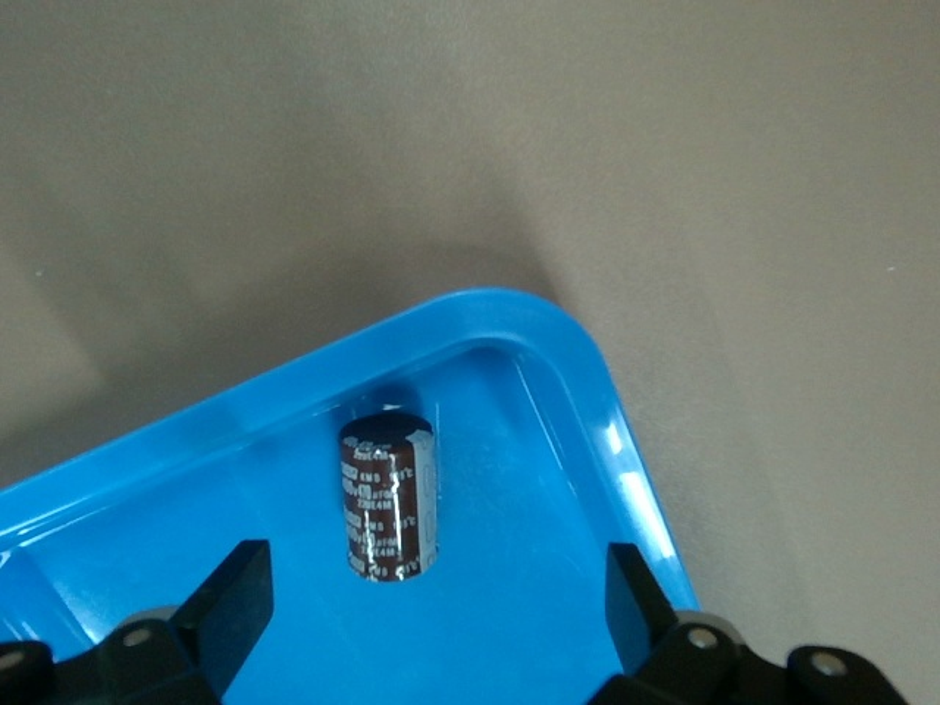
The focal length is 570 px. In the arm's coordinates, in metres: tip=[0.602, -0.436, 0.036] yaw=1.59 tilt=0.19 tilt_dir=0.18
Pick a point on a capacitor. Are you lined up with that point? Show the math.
Capacitor: at (389, 498)
Spot straight below the gripper: (440, 536)
Gap right in the picture ≈ -0.015 m
Gap up in the picture ≈ 0.019 m
Picture right, in the arm's axes = (cos(yaw), sin(yaw)) = (cos(1.59), sin(1.59)) = (-0.019, 1.000)
Picture up, in the arm's axes = (-sin(yaw), cos(yaw)) = (-1.000, -0.019)
Move = gap right × picture right + gap up × picture up = -0.015 × (-0.019, 1.000) + 0.019 × (-1.000, -0.019) = (-0.019, -0.015) m
Target = tip + move = (0.602, -0.436) + (-0.019, -0.015) = (0.583, -0.451) m
Length of the move = √((-0.019)² + (-0.015)²) = 0.024 m
Lined up (within 0.02 m)? 0.024 ≥ 0.02, so no
